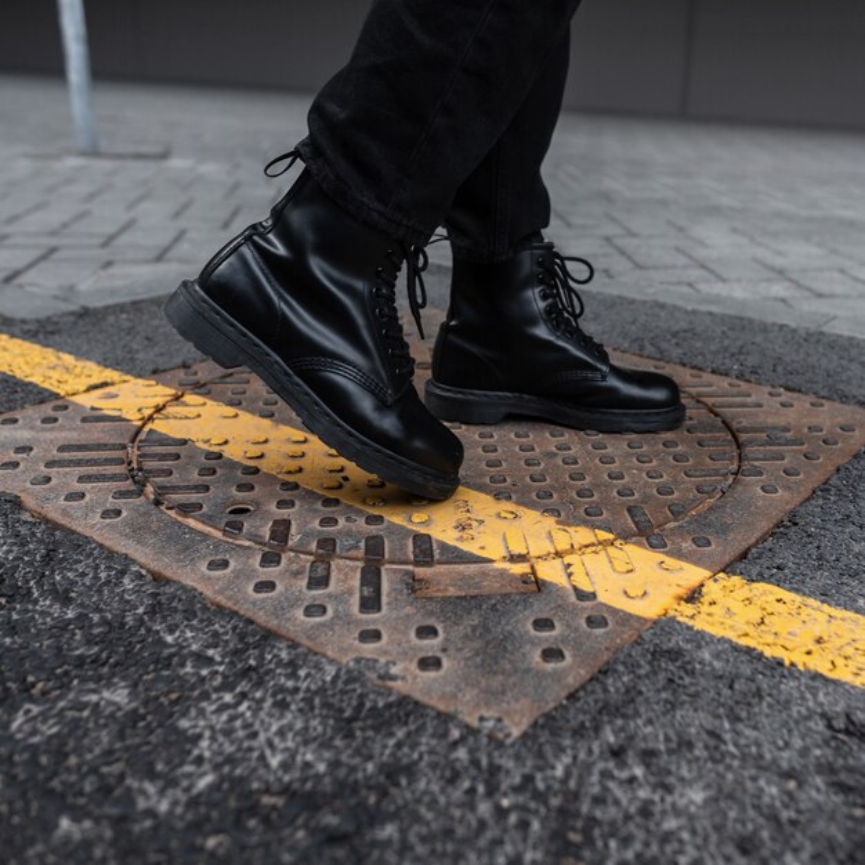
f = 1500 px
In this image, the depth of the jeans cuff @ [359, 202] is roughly four feet.
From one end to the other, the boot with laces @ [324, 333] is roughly one foot.
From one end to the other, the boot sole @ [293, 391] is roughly one foot.
